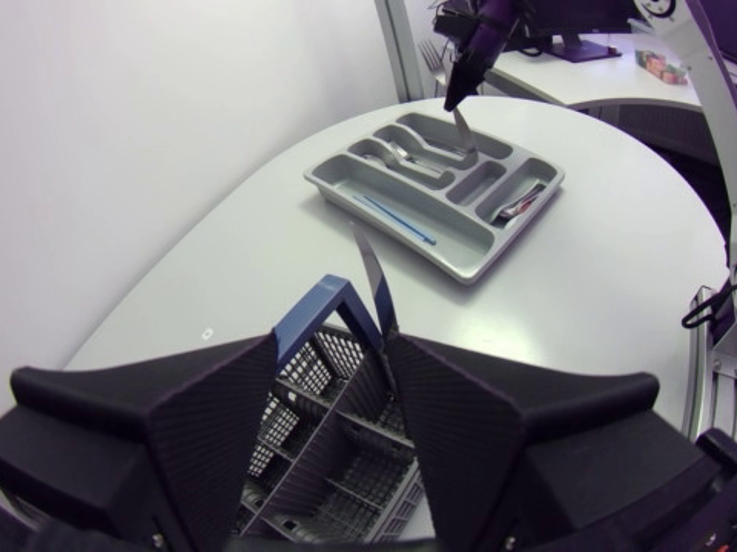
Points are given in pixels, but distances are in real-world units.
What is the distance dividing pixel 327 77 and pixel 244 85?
11.77 inches

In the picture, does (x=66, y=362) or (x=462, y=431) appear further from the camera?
(x=66, y=362)

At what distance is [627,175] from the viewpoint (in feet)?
1.594

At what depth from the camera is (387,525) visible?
0.611ft

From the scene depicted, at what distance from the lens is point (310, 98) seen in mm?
859

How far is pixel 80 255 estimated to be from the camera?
1.594ft

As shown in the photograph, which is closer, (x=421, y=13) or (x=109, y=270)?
(x=109, y=270)

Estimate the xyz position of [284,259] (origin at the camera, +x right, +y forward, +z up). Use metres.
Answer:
(-0.131, 0.536, 0.025)

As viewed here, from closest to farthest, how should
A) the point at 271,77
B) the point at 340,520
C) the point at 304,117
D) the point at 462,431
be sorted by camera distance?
the point at 462,431
the point at 340,520
the point at 271,77
the point at 304,117

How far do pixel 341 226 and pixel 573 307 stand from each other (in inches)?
14.54

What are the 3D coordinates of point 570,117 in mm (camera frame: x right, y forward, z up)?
(477, 645, 351)

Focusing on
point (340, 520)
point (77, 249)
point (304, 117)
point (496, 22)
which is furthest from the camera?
point (304, 117)

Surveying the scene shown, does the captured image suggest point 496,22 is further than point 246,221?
No

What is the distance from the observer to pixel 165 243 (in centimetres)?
64.2

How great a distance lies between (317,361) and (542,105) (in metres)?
0.784

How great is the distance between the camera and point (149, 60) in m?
0.474

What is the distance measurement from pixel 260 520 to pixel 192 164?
677 mm

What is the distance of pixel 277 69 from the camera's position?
73.5 centimetres

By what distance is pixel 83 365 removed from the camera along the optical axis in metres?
0.465

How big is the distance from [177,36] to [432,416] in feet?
2.526

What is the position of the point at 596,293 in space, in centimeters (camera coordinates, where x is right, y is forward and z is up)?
(28.7, 37.0, -2.7)

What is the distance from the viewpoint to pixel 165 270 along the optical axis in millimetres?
590

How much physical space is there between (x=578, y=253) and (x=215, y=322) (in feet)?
1.727
